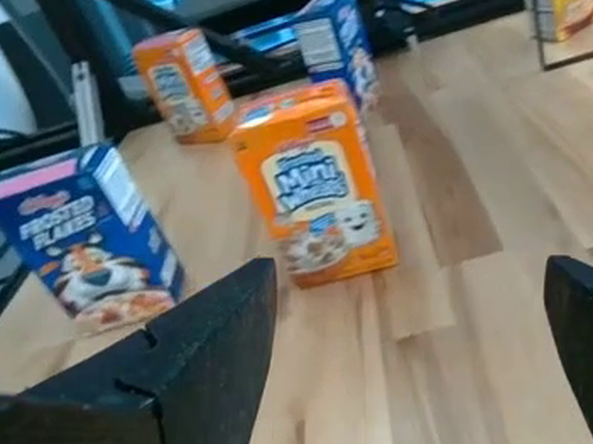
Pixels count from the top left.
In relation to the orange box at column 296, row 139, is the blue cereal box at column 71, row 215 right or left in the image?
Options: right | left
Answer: left
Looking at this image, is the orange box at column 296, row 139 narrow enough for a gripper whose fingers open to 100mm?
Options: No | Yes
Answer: Yes
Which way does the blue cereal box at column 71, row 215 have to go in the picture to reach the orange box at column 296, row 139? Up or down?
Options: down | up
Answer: up
